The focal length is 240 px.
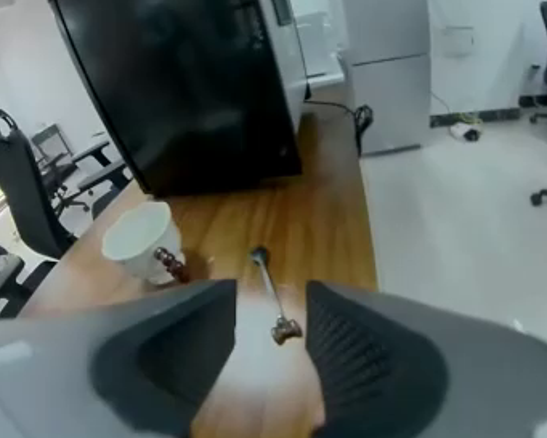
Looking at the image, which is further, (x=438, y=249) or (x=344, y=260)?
(x=438, y=249)

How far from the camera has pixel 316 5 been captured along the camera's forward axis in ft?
4.23

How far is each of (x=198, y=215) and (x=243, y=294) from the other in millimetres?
193

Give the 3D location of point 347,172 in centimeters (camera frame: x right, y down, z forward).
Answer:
(12.8, -7.7, 40.0)

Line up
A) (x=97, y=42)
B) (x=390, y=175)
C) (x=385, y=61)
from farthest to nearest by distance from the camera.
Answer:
(x=390, y=175), (x=385, y=61), (x=97, y=42)

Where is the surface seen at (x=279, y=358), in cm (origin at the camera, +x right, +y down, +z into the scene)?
(0.6, 13.5, 22.6)

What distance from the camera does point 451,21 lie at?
1065 mm

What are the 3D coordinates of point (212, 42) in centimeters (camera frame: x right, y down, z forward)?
(-8.2, -23.0, 25.8)

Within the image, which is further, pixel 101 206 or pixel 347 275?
pixel 101 206

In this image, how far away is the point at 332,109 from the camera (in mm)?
615

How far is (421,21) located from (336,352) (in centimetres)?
162.7

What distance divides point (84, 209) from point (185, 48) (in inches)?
105.42

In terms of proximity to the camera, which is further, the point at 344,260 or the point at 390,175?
the point at 390,175

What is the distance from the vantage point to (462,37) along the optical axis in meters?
1.12

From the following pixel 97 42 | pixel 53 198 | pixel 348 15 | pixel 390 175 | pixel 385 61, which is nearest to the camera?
pixel 97 42

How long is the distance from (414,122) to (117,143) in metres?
1.68

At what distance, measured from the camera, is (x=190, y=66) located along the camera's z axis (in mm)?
286

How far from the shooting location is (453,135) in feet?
4.89

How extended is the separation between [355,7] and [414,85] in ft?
2.00

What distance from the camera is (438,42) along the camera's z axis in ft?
3.89

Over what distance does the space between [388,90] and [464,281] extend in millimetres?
1135

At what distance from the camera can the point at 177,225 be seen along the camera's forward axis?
1.373ft

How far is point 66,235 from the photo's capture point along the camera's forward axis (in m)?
0.76
